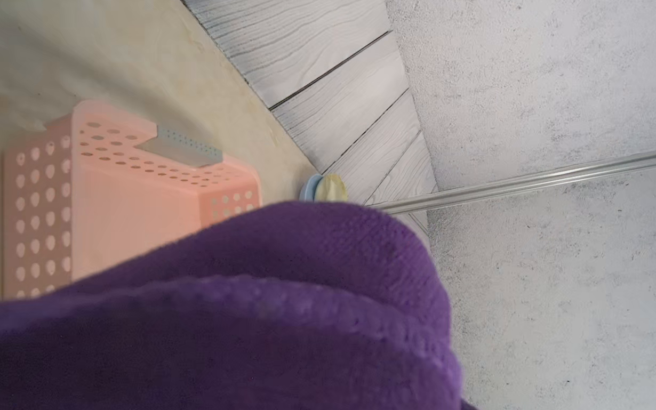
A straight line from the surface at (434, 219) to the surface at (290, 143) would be 45.4 cm long.
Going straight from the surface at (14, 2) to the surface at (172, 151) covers 15.0 cm.
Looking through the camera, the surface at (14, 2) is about 30.0 cm away.
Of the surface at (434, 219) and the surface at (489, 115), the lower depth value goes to the surface at (489, 115).
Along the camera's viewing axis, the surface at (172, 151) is 32.4 cm out.
